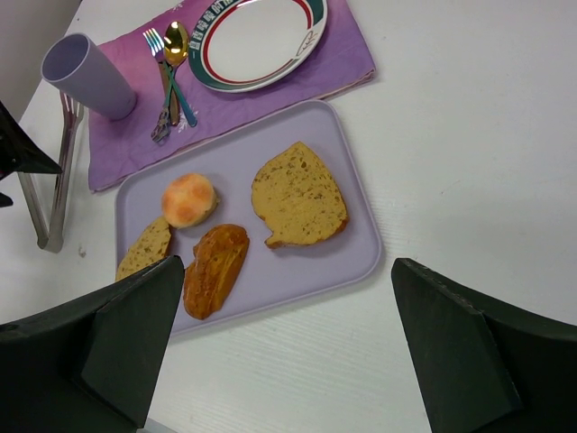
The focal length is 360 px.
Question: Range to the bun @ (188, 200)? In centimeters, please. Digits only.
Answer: 39.3

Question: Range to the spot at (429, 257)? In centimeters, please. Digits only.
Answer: 32.4

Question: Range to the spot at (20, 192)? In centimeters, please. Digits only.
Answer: 56.0

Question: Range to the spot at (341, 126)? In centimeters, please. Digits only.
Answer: 38.7

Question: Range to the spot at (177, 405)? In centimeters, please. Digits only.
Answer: 35.6

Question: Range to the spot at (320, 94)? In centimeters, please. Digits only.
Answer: 41.7

